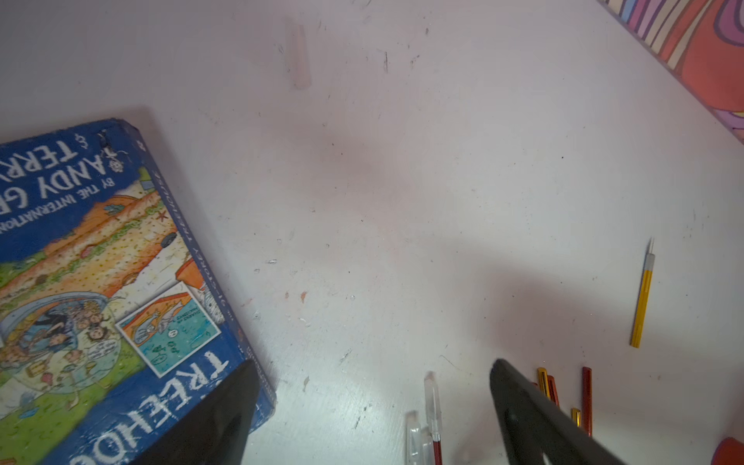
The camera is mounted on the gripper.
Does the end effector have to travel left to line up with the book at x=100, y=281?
yes
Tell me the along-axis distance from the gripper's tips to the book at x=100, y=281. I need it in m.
Something like 0.05 meters.
